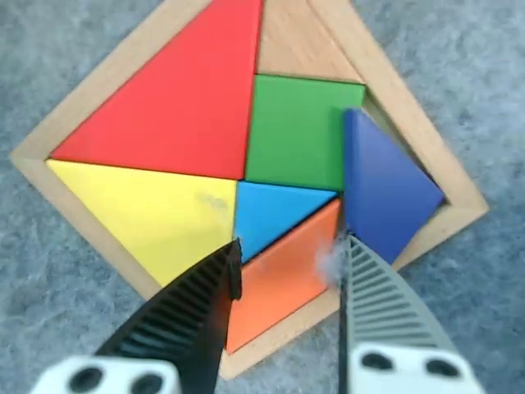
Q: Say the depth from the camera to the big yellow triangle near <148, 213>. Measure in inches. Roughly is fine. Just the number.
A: 5
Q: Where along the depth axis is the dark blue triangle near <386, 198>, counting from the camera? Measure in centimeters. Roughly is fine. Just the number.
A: 13
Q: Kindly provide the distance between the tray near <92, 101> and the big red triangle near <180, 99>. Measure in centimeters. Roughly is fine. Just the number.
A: 3
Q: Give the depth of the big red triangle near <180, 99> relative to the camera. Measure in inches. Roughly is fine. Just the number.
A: 5
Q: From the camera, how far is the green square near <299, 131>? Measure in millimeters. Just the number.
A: 122
